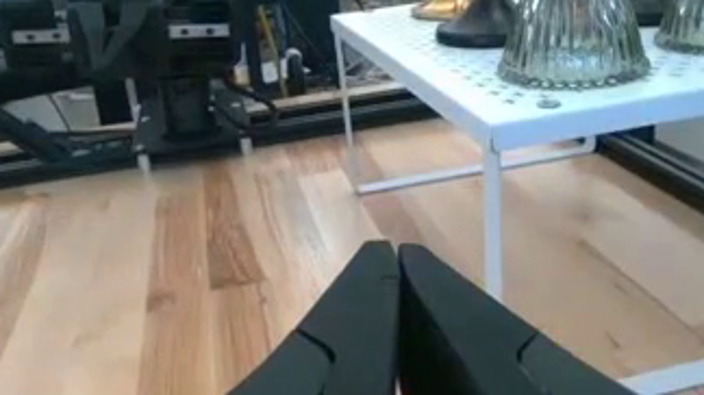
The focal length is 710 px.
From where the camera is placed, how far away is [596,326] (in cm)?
40.8

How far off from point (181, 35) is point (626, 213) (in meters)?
0.43

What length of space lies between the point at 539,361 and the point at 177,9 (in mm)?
653

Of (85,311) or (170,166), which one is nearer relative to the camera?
(85,311)

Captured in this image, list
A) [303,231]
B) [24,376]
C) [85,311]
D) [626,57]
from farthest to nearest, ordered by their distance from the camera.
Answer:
[303,231] > [85,311] > [24,376] > [626,57]

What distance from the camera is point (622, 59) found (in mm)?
308

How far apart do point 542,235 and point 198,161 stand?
0.38m

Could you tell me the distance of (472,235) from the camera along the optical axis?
1.713ft

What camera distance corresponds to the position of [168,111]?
0.74 meters

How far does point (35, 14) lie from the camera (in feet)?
1.89

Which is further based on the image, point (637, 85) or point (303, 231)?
point (303, 231)

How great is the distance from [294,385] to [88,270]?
0.51 metres

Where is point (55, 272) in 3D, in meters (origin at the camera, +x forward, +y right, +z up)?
(0.530, -0.225, -0.056)

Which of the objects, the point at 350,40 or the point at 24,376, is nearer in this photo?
the point at 24,376

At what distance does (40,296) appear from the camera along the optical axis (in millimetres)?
501

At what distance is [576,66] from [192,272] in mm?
315

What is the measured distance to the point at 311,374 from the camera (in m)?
0.07

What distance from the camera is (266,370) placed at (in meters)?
0.07

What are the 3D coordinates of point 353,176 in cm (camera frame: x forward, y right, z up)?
(64.7, 0.0, 2.0)

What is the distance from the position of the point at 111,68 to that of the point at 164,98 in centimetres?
21.6

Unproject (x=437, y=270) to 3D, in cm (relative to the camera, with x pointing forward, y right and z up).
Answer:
(9.0, 1.1, -0.9)

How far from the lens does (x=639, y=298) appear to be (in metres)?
0.43

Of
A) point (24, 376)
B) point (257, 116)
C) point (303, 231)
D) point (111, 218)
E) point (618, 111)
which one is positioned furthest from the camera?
point (257, 116)
